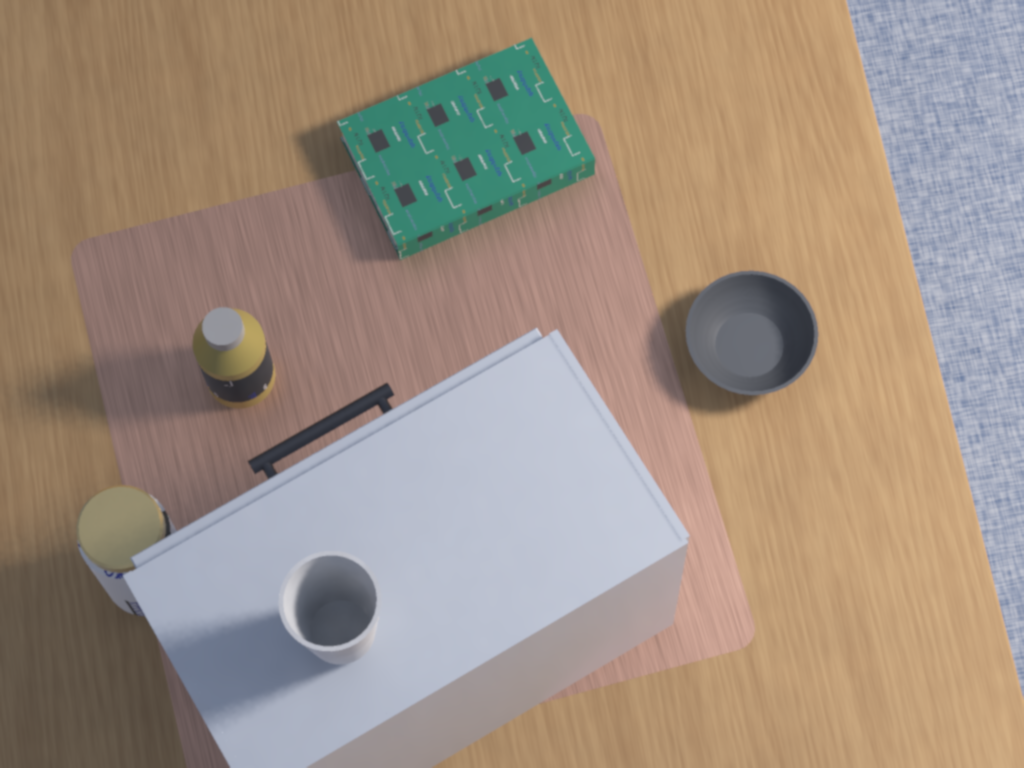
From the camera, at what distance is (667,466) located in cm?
192.9

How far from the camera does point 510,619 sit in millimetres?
1651

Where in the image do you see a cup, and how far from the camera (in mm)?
[331,605], 1652 mm

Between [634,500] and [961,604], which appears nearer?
[634,500]

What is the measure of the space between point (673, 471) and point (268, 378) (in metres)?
0.321

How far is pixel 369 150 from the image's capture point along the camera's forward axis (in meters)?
1.984

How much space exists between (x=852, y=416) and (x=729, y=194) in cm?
20.8

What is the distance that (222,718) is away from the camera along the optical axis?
64.31 inches

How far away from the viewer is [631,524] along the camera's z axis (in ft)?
5.482

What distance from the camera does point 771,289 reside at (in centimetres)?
195.2

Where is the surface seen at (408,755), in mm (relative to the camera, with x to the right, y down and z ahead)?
(-73, 263, 1771)

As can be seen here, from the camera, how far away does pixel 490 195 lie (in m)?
1.970

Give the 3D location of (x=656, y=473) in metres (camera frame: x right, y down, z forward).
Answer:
(0.112, 0.069, 1.927)

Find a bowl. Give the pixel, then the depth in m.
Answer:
(752,332), 1.959 m

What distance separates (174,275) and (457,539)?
0.437m

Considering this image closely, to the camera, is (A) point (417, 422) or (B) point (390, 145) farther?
(B) point (390, 145)

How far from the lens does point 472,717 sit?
1.779 m

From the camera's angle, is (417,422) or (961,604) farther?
(961,604)

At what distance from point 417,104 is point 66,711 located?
21.64 inches
